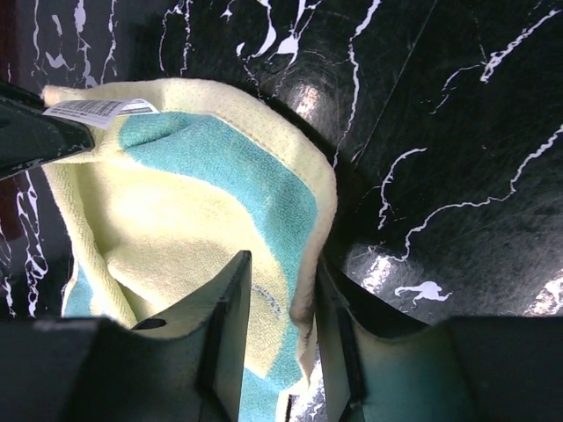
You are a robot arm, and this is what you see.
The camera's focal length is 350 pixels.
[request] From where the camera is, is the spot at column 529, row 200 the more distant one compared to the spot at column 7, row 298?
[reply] no
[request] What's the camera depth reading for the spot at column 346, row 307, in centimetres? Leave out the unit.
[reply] 8.6
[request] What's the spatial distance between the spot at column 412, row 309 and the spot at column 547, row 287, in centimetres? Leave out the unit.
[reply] 5.4
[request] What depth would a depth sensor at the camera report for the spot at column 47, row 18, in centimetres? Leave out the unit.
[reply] 19.9
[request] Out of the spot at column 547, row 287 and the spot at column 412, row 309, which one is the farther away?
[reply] spot at column 412, row 309
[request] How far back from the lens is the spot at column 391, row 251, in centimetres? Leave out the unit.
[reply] 15.7
